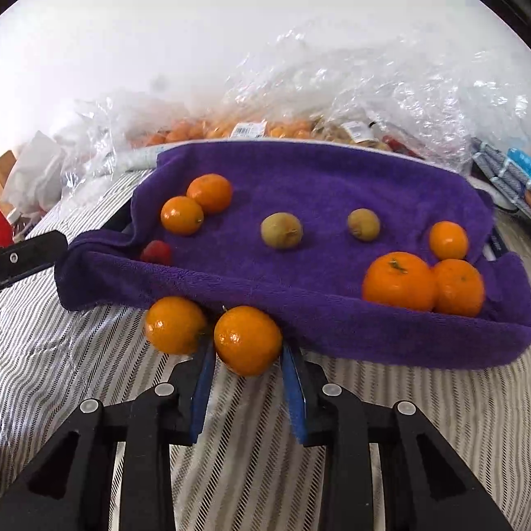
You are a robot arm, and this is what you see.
<question>Sweeping your gaze from the left side of the picture, which of the small yellow fruit at (364, 225) or the orange at (246, 336) would you notice later?</question>
<answer>the small yellow fruit</answer>
<question>Which direction, right or left as seen in the image, should the small yellow fruit at (364, 225) be nudged to get it farther from the orange at (246, 336)?</question>
<answer>right</answer>
<question>With a depth crop keeping only points farther than some threshold, which of the orange at (246, 336) or the small yellow fruit at (364, 225) could be kept while the other is removed?</question>
<answer>the small yellow fruit</answer>
